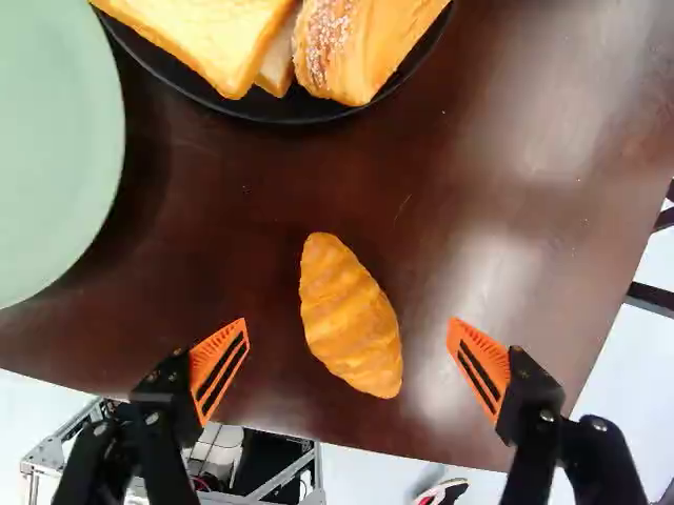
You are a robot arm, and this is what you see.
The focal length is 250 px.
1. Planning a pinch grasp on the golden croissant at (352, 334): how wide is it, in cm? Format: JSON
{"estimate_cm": 6.3}
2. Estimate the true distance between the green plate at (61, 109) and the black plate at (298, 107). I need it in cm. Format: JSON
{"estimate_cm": 15.0}
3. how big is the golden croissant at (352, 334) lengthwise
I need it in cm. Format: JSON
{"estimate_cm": 11.8}
